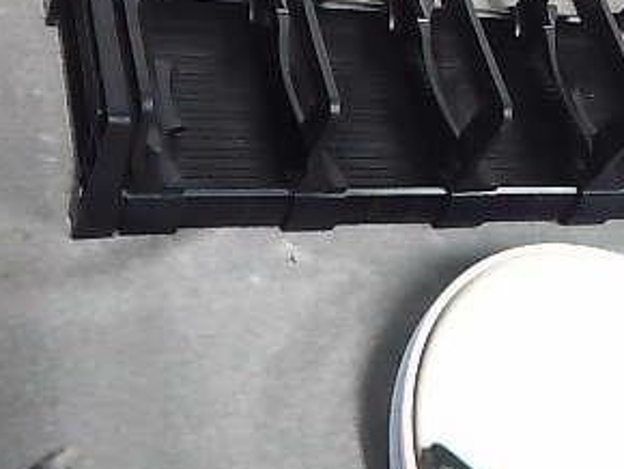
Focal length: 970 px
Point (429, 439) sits 37.6 centimeters from the camera.
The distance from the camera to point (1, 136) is 38.6 centimeters.
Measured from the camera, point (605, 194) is 45.0 centimeters away.
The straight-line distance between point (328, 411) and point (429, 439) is 4.0 centimeters.
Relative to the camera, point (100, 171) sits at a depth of 34.1 centimeters.
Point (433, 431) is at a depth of 38.0 centimeters.
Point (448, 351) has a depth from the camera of 39.7 centimeters.
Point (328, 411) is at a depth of 37.7 centimeters.
